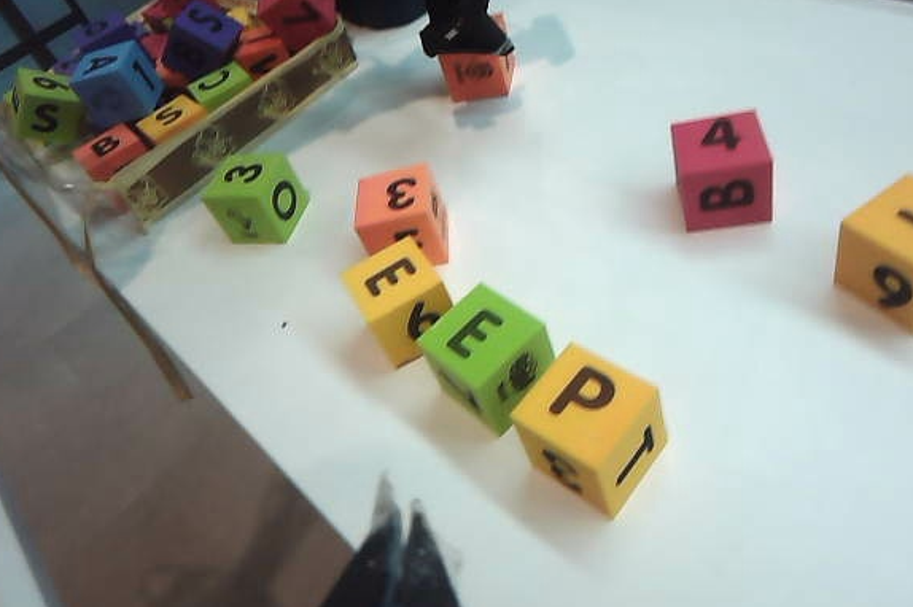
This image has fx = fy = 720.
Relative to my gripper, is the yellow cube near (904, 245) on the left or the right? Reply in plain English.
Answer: Hmm, right.
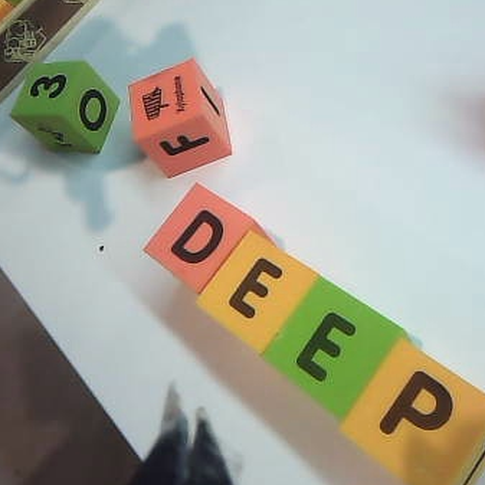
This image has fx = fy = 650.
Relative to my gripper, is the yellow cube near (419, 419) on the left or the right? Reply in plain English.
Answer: Hmm, right.
